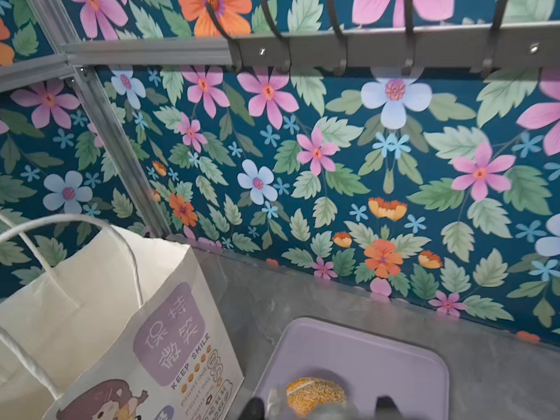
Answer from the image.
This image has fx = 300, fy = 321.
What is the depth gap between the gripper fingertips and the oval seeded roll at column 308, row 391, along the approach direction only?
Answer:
About 0.208 metres along the axis.
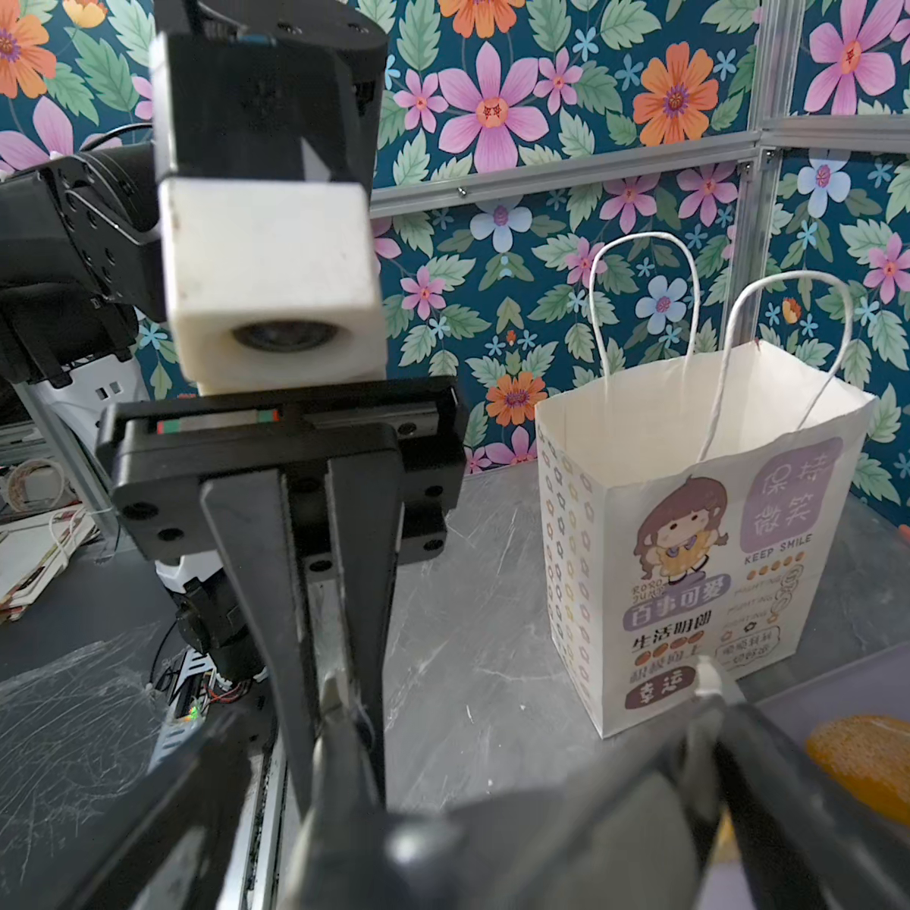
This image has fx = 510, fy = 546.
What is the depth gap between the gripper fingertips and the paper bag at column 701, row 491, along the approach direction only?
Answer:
About 0.222 metres along the axis.
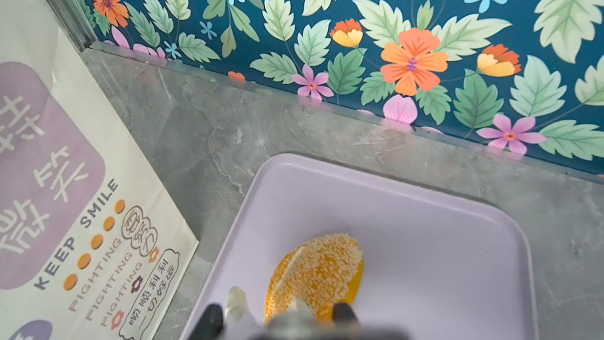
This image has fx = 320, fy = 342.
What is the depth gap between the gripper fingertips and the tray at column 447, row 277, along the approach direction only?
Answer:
About 0.142 metres along the axis.
